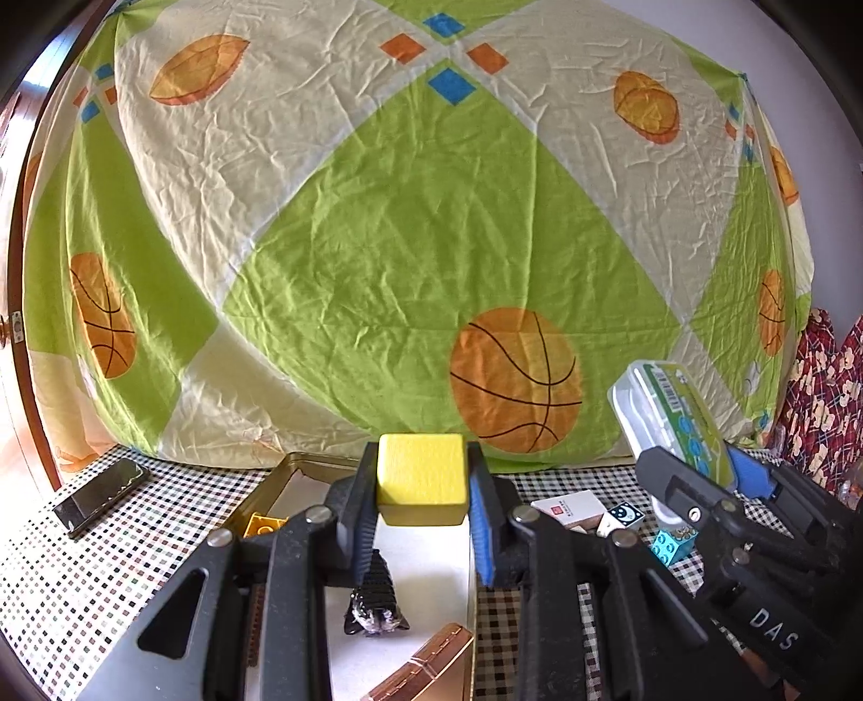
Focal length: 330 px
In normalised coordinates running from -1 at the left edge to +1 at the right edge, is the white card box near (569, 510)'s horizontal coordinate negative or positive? positive
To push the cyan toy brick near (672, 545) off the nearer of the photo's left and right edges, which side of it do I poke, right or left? left
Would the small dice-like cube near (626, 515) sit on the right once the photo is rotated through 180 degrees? no
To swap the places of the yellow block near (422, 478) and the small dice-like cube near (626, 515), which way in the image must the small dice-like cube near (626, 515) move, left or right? left
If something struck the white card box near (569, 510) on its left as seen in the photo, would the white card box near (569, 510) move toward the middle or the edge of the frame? the edge
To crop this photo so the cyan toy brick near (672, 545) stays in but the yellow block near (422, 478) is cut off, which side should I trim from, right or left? left
